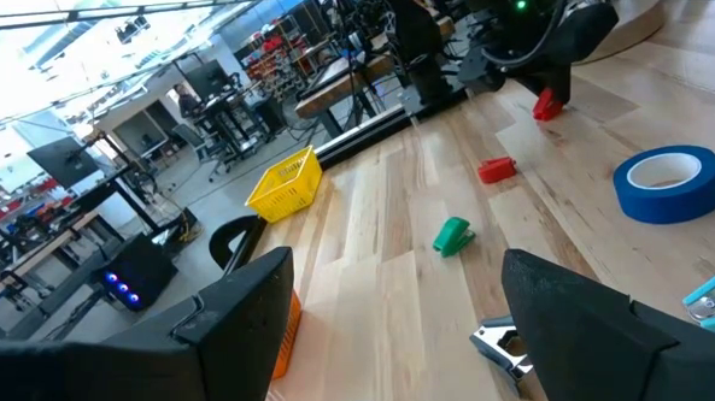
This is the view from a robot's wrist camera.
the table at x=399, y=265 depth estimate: 35.9 centimeters.
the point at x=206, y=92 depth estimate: 444.9 centimeters.
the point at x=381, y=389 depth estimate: 26.1 centimeters.
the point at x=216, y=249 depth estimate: 67.7 centimeters.
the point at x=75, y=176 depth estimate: 332.6 centimeters.
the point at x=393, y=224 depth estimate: 42.6 centimeters.
